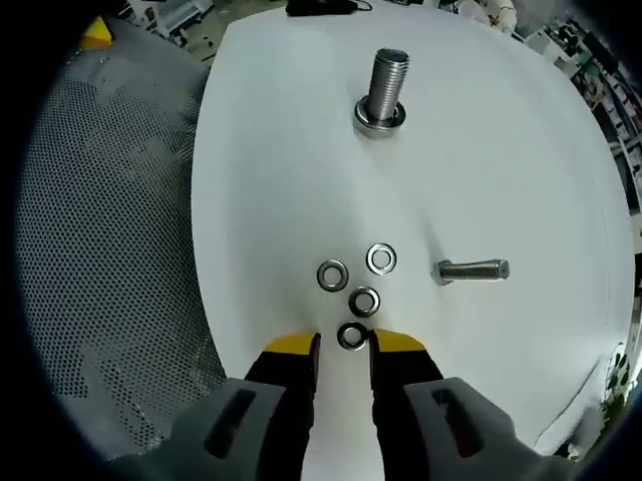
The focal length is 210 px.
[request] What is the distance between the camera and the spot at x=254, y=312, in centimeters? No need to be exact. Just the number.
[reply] 12
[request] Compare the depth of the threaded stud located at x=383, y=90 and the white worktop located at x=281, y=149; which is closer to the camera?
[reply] threaded stud
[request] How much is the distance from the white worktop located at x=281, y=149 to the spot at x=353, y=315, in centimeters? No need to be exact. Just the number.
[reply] 12
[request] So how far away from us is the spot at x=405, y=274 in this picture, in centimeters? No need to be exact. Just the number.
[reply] 13
